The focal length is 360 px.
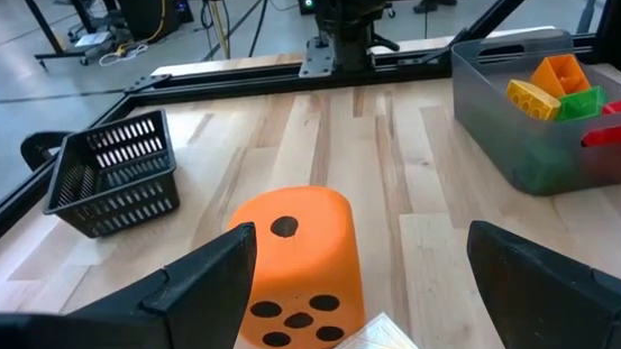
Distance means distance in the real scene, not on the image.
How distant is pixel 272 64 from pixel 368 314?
51.4cm

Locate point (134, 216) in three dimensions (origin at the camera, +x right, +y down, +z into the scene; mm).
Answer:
(-169, 40, 358)

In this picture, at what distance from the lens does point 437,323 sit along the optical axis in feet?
0.777

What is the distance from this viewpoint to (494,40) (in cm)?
41.5

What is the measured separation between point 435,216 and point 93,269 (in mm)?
304

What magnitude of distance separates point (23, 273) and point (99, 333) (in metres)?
0.383

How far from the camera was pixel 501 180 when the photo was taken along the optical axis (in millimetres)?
335

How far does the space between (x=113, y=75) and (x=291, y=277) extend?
387.8cm

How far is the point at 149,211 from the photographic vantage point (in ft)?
1.188

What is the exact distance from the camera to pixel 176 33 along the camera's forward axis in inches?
169.17

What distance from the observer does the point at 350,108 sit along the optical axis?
494mm

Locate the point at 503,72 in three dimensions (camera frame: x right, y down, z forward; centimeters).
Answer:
(23.6, -12.5, 42.8)

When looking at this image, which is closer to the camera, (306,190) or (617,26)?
(306,190)

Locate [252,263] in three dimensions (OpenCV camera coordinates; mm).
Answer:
(-16, 25, 104)

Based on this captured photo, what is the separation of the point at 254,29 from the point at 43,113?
2020mm

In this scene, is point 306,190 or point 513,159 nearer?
point 306,190

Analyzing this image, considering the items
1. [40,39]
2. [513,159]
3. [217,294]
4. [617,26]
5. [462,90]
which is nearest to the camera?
[217,294]

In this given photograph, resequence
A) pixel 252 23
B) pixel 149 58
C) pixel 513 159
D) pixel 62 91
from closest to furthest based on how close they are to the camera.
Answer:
pixel 513 159 < pixel 62 91 < pixel 149 58 < pixel 252 23

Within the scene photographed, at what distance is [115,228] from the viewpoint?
0.359m

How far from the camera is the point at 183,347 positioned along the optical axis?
67 mm

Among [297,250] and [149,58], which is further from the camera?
[149,58]

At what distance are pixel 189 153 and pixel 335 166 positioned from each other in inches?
7.65

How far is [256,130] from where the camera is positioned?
1.594 ft
